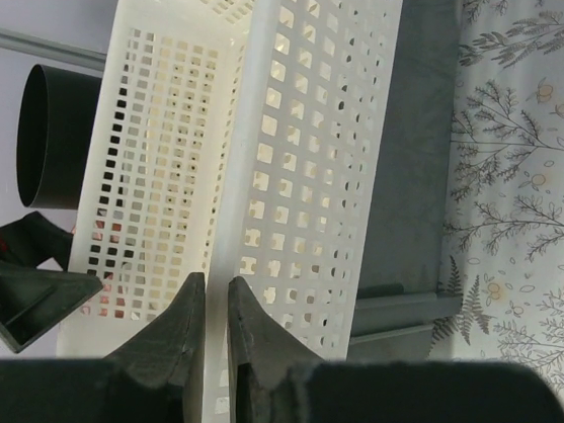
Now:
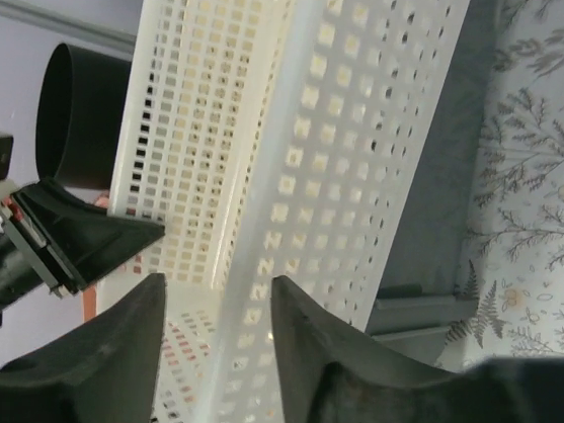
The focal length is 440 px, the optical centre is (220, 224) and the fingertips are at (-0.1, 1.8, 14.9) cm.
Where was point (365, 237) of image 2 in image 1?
[336, 243]
